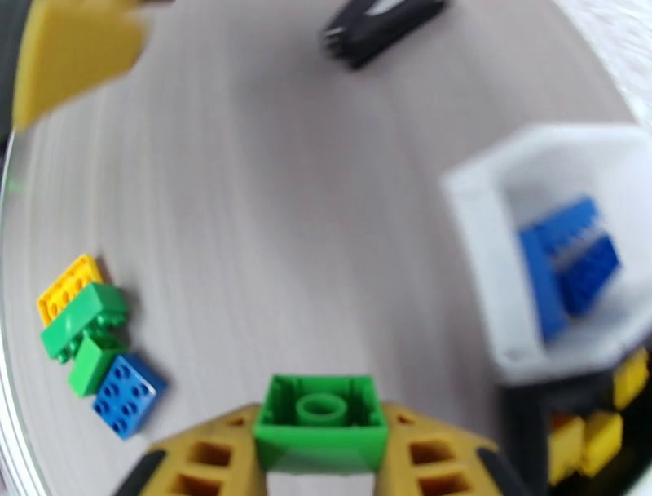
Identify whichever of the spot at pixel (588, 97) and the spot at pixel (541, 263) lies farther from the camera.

The spot at pixel (588, 97).

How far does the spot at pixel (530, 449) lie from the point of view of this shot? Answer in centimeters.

14 cm.

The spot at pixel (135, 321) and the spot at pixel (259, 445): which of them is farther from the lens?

The spot at pixel (135, 321).

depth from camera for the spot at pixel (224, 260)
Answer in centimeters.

20 cm.

